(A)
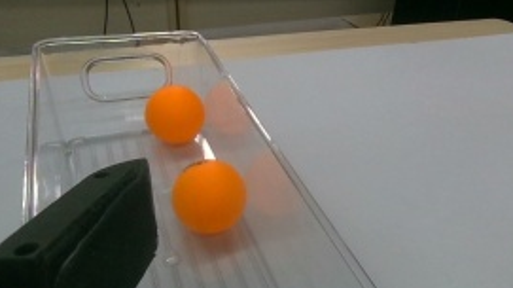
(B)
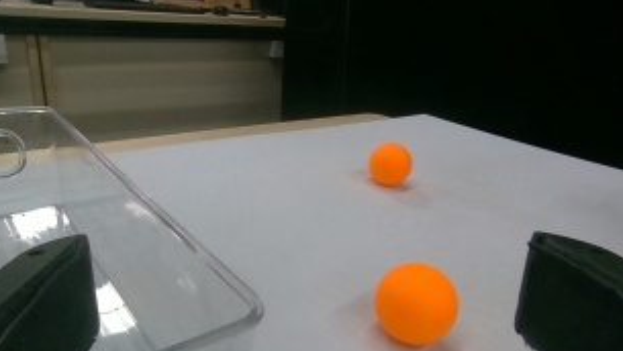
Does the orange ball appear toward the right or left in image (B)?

Right

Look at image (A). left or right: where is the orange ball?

Left

